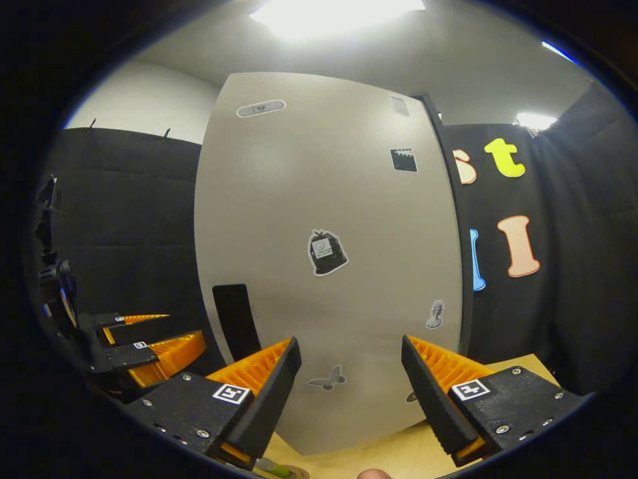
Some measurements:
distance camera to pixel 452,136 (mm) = 911
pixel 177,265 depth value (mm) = 1180
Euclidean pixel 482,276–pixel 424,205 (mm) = 719
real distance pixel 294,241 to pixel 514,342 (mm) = 1041
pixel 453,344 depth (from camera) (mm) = 266
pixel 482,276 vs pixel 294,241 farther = pixel 482,276
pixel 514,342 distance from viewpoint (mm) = 509
